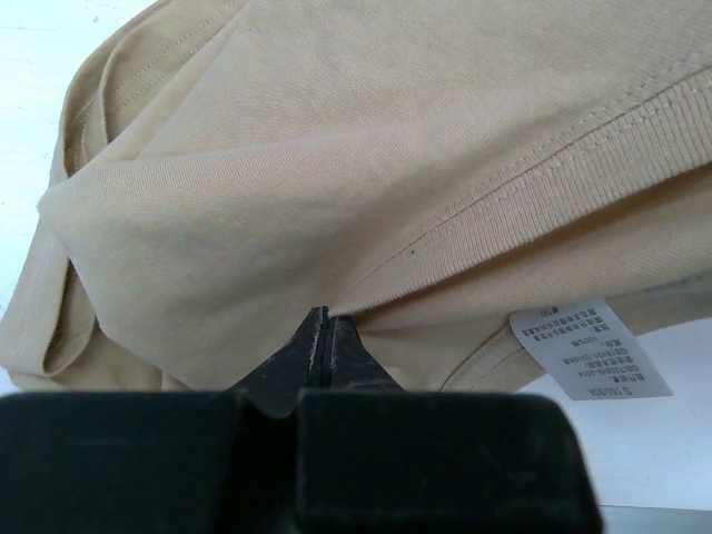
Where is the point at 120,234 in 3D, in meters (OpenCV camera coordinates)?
(-0.068, -0.011, 0.130)

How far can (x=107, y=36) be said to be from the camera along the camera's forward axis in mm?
201

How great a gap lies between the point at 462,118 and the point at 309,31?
0.199 ft

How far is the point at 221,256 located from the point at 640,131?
0.360ft

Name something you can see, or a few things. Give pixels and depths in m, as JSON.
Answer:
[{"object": "white care label", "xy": [590, 346], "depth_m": 0.162}, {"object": "t-shirt", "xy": [335, 167], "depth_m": 0.118}]

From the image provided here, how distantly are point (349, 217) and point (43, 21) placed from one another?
191mm

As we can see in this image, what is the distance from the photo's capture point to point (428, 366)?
185 mm

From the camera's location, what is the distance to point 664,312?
164mm

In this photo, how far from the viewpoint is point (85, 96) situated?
0.188 metres

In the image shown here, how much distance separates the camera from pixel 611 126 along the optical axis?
94 millimetres

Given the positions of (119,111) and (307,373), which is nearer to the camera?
(307,373)

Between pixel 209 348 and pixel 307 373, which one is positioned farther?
pixel 209 348

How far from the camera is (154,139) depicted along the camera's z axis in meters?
0.153

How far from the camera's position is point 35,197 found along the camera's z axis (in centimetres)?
20.7

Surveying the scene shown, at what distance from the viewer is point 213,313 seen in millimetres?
145

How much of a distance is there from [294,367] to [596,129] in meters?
0.084

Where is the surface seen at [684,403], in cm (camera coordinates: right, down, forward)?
(16.9, 6.6, 21.7)

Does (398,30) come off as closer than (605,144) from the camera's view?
No
